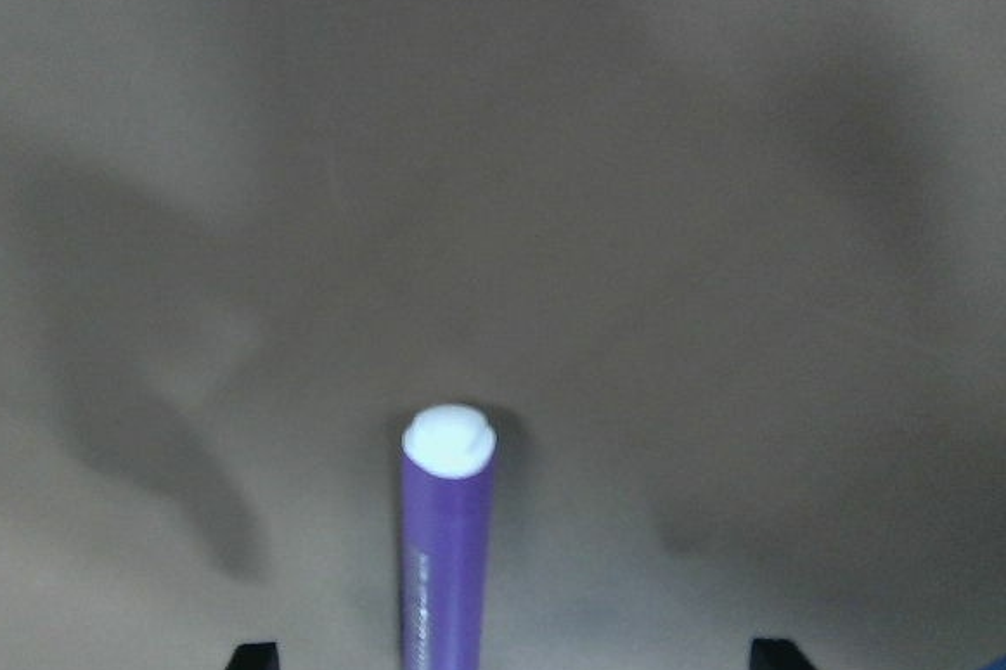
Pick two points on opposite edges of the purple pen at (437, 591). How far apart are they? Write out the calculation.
Real span ~ 1.5 cm
Opposite edges: (402, 591), (482, 591)
Span in pixels = 482 - 402 = 80 px
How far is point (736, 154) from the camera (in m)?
0.116
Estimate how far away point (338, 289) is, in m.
0.125
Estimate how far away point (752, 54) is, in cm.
10.8
